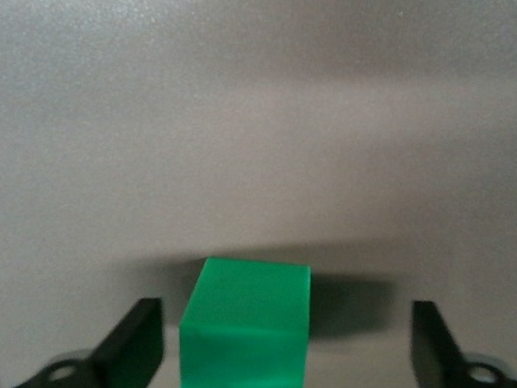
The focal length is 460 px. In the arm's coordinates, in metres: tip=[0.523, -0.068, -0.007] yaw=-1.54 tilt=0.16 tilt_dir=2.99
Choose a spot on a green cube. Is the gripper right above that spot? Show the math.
Green cube: pixel (245, 317)
Going straight down, the gripper lands at: (288, 333)
Gap right in the picture ≈ -0.009 m
Gap up in the picture ≈ 0.026 m
Picture right, in the arm's axes = (cos(yaw), sin(yaw)) = (cos(-1.54), sin(-1.54)) = (0.031, -1.000)
Picture up, in the arm's axes = (-sin(yaw), cos(yaw)) = (1.000, 0.031)
Move = gap right * picture right + gap up * picture up = -0.009 * (0.031, -1.000) + 0.026 * (1.000, 0.031) = (0.026, 0.010) m
Target = tip + move = (0.523, -0.068) + (0.026, 0.010) = (0.549, -0.058) m
Distance to move = sqrt(0.026^2 + 0.010^2) = 0.028 m
Lined up (within 0.02 m)? 0.028 >= 0.02, so no
